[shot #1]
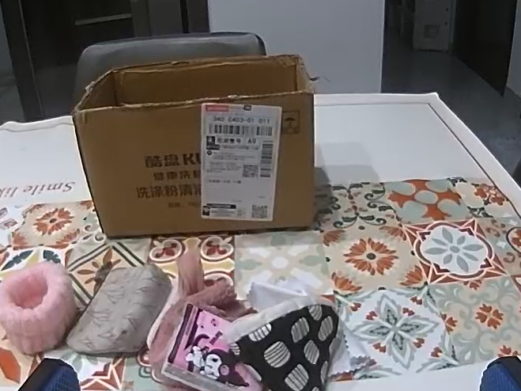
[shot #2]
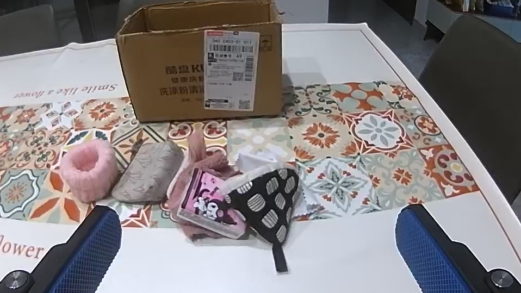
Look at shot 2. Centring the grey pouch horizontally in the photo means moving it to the right.
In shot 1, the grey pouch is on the left.
